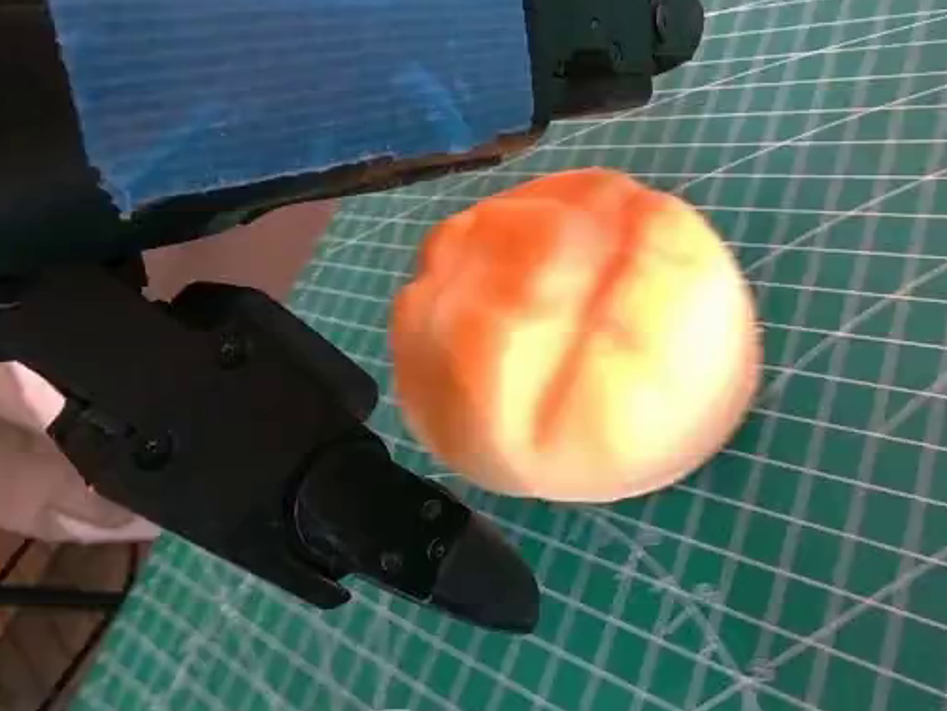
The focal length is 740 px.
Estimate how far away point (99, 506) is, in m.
0.838
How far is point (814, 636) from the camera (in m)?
0.127
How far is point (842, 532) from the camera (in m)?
0.133
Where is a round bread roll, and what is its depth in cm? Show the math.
Pixel: (574, 323)
Endpoints: (397, 368), (754, 308)
Apparent size = sqrt((754 - 397)**2 + (368 - 308)**2) = 362 px
True size ~ 7.2 cm
Depth = focal length * true size / apparent size = 740 * 7.2 / 362 = 14.7 cm
